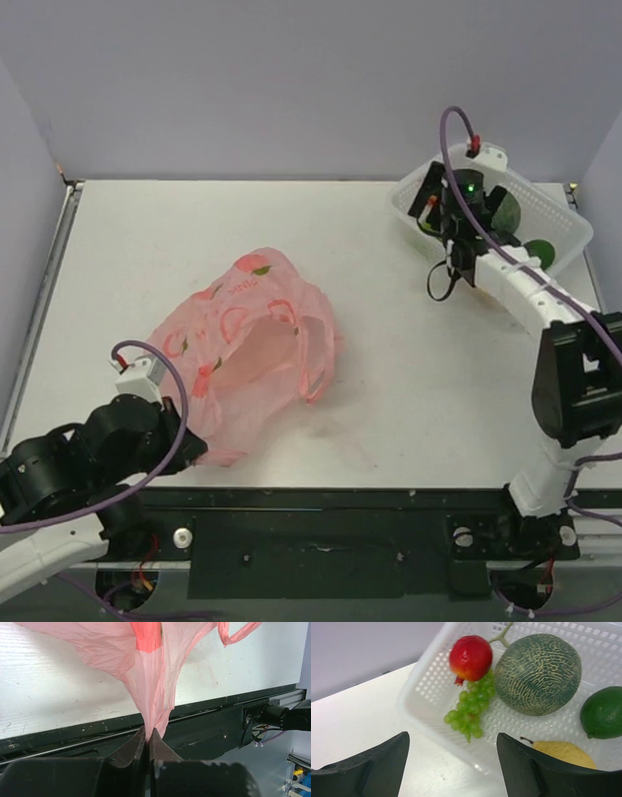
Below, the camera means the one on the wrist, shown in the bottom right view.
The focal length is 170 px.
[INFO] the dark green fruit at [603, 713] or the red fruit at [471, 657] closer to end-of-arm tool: The red fruit.
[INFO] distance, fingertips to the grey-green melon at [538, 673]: 136 mm.
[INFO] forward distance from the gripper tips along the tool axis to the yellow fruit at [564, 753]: 22 mm.
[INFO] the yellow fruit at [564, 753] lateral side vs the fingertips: Right.
